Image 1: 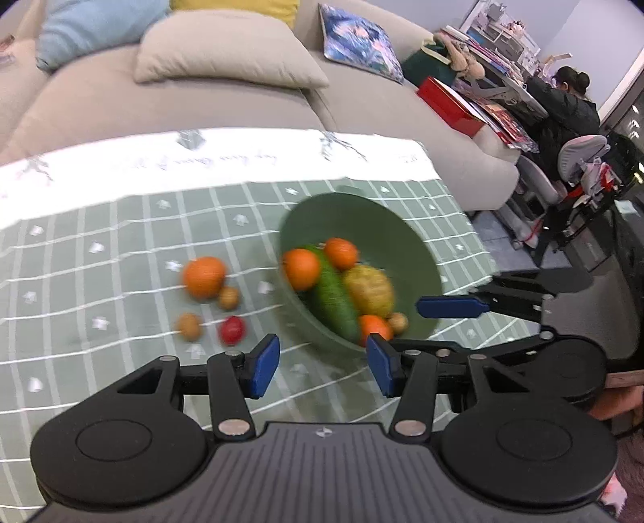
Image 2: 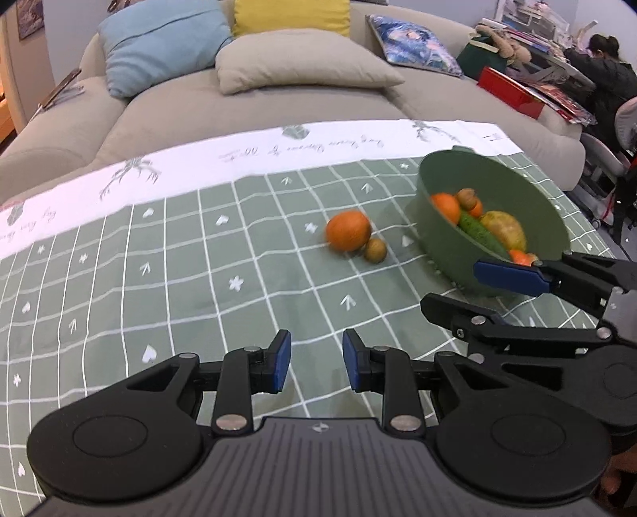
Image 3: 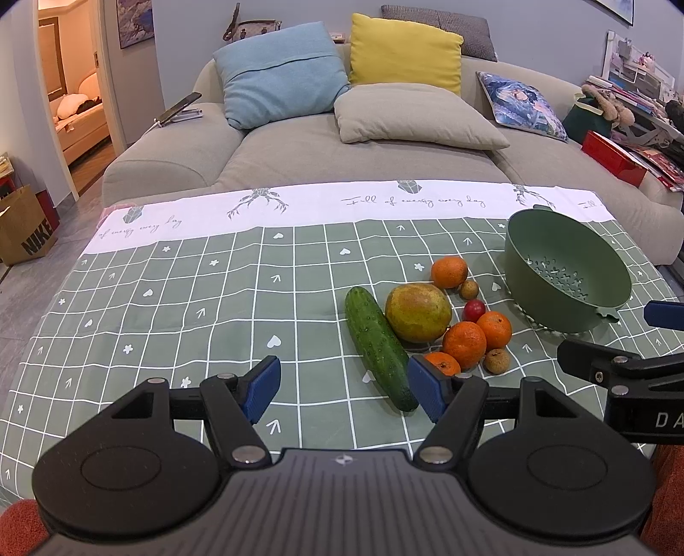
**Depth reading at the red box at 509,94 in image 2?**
77.4 cm or so.

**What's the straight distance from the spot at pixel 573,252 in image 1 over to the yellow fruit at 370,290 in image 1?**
About 247.1 cm apart.

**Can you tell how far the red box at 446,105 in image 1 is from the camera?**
Somewhere near 88.4 cm.

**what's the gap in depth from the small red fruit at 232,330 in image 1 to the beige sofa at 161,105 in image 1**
Estimated 17.0 cm.

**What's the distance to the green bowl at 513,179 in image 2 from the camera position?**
The depth is 31.6 cm.

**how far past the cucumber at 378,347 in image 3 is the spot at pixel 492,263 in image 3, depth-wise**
Just about 13.2 cm.

